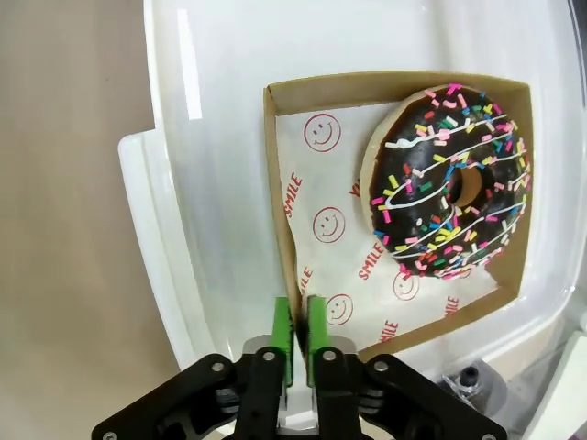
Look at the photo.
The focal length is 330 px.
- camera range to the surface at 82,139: 127mm
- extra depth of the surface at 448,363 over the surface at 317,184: 44mm
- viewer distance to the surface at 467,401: 162mm
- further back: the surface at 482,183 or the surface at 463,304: the surface at 463,304
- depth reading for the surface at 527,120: 139mm
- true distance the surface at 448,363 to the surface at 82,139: 246mm
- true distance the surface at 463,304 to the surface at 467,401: 61mm
